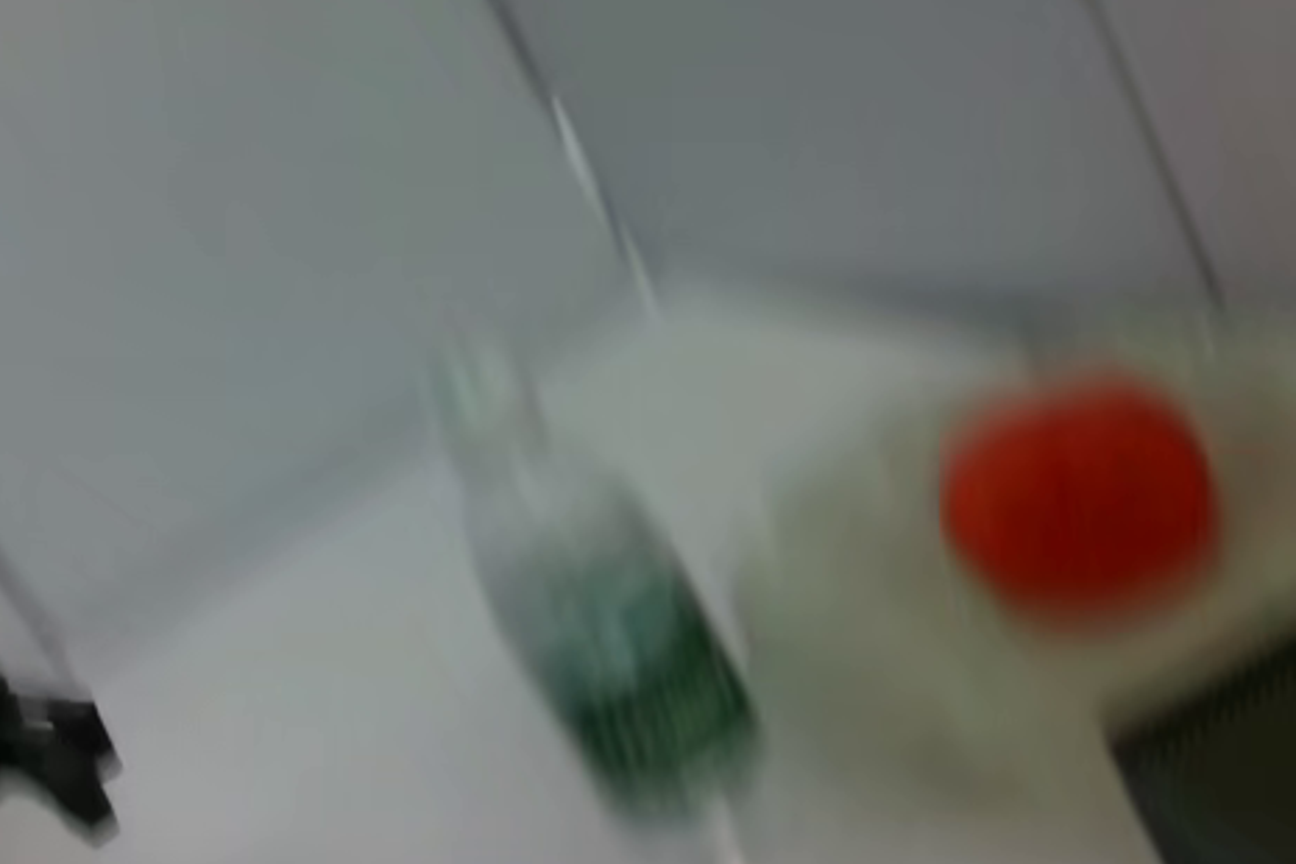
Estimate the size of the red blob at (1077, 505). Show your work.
Actual size ≈ 6.8 cm
Edge pixels: (1042, 391), (1109, 604)
Apparent size = √((1109 − 1042)² + (604 − 391)²) = 223 px
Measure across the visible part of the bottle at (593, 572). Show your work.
Actual size ≈ 5.6 cm
Edge pixels: (503, 630), (656, 533)
Apparent size = √((656 − 503)² + (630 − 533)²) = 181 px
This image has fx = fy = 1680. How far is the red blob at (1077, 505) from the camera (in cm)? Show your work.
Distance from the camera = focal length × actual size / apparent size = 1680 × 6.8 / 223 = 51.2 cm
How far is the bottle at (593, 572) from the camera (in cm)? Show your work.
Distance from the camera = focal length × actual size / apparent size = 1680 × 5.6 / 181 = 52.0 cm
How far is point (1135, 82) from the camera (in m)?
0.633
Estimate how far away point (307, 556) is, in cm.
85.4
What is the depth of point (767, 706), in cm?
57.1
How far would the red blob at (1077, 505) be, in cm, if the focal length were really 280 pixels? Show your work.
Distance from the camera = focal length × actual size / apparent size = 280 × 6.8 / 223 = 8.5 cm
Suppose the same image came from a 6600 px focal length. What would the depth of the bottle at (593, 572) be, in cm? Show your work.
Distance from the camera = focal length × actual size / apparent size = 6600 × 5.6 / 181 = 204.2 cm
